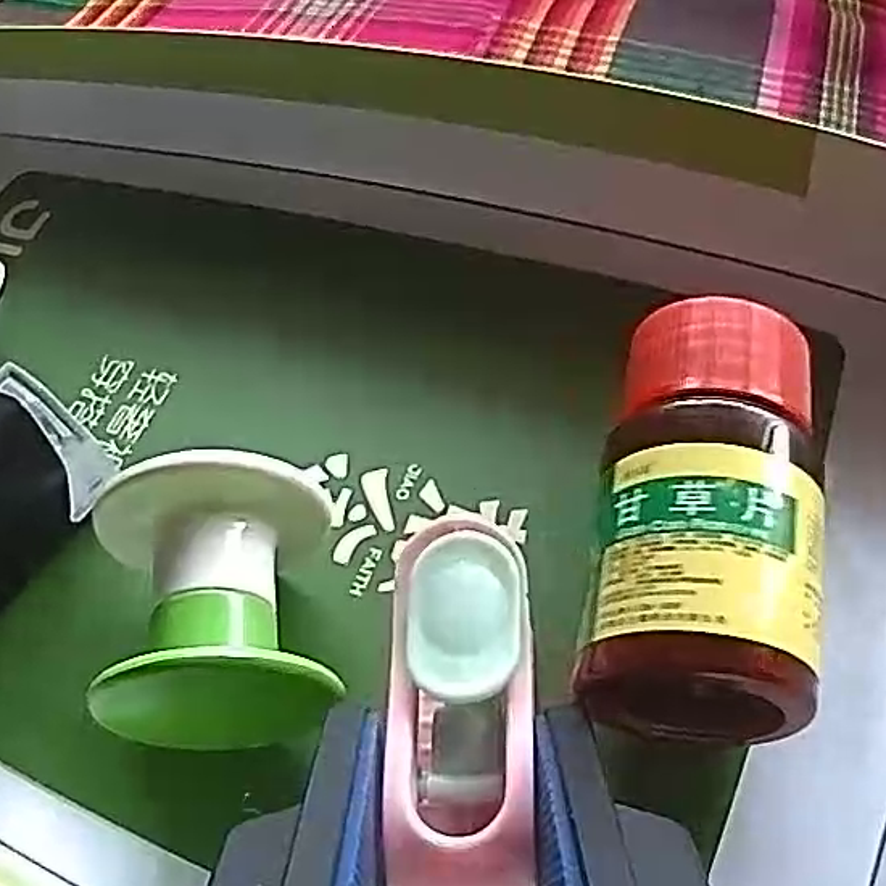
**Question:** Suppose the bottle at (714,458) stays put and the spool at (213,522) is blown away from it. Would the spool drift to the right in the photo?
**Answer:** no

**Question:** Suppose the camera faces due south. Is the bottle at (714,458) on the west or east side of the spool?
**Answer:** west

